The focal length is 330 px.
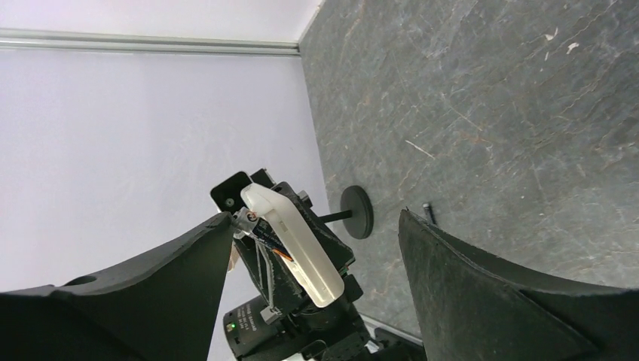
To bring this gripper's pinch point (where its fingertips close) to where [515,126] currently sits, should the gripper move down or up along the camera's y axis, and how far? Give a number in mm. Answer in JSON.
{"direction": "up", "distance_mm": 78}

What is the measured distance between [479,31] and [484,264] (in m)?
0.39

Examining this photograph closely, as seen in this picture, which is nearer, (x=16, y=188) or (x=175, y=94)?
(x=16, y=188)

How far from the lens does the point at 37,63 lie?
2.350 ft

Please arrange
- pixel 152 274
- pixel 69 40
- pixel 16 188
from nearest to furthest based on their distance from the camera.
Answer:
pixel 152 274 < pixel 16 188 < pixel 69 40

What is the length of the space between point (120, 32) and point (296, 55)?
0.45 meters

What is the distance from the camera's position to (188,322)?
9.9 centimetres

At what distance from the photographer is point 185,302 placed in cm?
9.7

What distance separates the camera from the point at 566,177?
0.32 metres

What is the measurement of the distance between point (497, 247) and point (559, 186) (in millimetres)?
109

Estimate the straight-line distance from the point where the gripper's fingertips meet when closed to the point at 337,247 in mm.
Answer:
80

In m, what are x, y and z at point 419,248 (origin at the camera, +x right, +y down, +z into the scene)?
(0.037, 0.025, 0.120)

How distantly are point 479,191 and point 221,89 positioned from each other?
0.69m

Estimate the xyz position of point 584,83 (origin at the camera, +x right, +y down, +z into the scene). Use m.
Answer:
(0.244, -0.090, 0.295)

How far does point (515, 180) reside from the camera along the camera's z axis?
367 millimetres

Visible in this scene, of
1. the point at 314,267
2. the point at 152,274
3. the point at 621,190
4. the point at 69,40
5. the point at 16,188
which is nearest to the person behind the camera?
the point at 152,274

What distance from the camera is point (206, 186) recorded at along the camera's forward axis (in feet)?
2.64

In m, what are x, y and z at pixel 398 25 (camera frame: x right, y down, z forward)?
(0.128, -0.245, 0.511)

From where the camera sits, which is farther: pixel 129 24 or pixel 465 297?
pixel 129 24

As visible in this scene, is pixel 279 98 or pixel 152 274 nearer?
pixel 152 274

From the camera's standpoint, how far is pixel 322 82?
2.570 feet

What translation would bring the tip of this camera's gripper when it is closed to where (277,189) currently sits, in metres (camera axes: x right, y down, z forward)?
(-0.035, -0.010, 0.143)

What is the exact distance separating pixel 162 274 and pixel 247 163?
0.79 meters

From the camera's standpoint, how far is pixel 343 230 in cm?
77.7

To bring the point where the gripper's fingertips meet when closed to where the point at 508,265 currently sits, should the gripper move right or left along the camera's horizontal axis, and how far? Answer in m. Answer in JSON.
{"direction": "right", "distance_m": 0.052}

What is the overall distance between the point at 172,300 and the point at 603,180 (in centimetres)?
36.2

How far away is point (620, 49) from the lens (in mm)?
270
